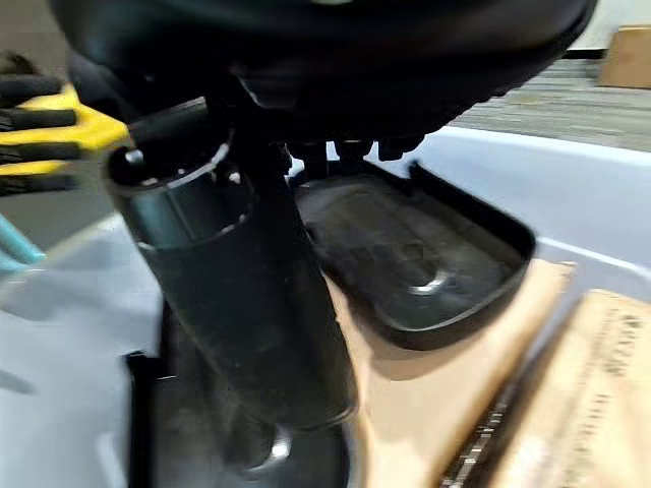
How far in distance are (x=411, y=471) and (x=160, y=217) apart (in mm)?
169

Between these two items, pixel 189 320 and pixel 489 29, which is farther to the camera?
pixel 189 320

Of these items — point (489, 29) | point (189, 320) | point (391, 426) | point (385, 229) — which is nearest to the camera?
point (489, 29)

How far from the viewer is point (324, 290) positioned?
0.287 feet

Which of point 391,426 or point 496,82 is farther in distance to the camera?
point 391,426

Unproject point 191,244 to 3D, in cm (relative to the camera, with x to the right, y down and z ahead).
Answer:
(-2.8, -0.2, 6.3)

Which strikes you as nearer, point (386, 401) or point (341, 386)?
point (341, 386)

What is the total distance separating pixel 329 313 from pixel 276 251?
0.029 metres

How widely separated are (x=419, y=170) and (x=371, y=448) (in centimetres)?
24.1

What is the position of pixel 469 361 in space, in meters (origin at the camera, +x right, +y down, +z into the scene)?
(0.089, 0.068, 0.189)

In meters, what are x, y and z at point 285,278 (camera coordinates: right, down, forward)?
(-0.010, 0.006, 0.074)

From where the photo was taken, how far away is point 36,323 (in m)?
0.248

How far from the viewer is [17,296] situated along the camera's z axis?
0.245 metres

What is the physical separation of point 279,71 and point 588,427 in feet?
0.637

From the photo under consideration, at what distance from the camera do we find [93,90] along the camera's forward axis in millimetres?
58

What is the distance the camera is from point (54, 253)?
263mm

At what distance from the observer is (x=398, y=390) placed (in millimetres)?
185

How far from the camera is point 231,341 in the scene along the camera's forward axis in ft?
0.251

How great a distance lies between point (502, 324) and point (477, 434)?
68mm

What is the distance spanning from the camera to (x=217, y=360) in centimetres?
8.2

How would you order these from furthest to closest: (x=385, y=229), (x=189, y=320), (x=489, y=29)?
(x=385, y=229), (x=189, y=320), (x=489, y=29)

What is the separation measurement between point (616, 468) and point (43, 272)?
0.397 meters

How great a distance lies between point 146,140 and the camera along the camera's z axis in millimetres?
60
